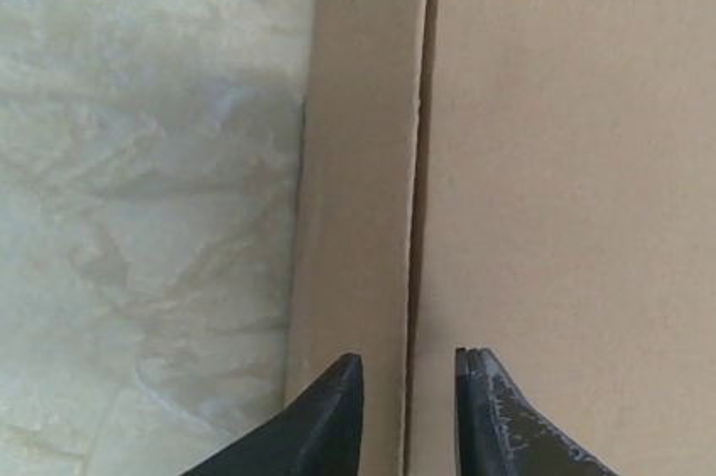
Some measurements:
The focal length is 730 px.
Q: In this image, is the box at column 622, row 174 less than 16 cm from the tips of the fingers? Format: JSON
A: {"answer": true}
